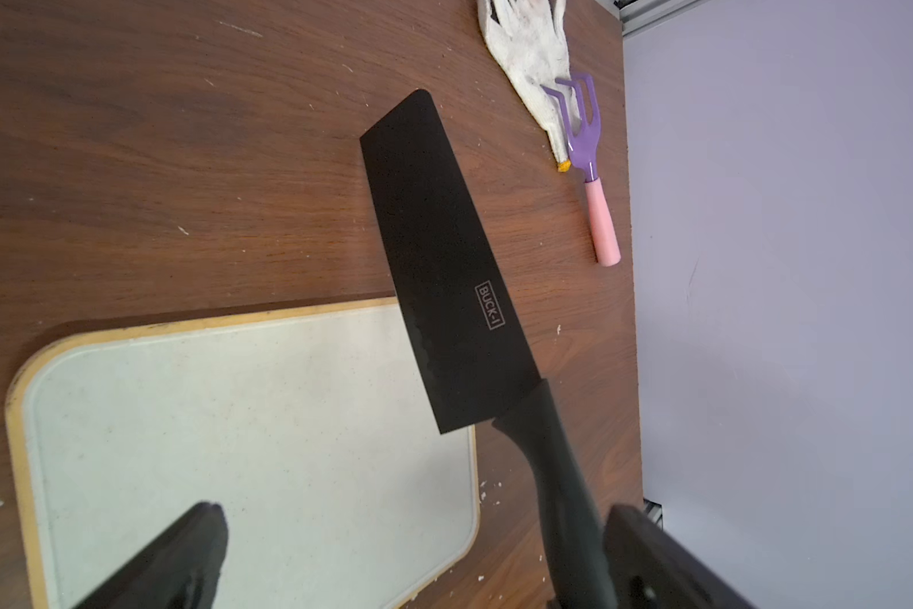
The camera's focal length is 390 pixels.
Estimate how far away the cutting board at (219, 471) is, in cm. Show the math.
Actual size ~ 26.2 cm
Edges: (16, 494), (473, 443)
Apparent size = sqrt((473 - 16)**2 + (494 - 443)**2) = 460 px
Distance = focal length * actual size / apparent size = 390 * 26.2 / 460 = 22.2 cm
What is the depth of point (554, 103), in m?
0.407
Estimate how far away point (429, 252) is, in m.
0.218
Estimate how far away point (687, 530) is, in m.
0.600
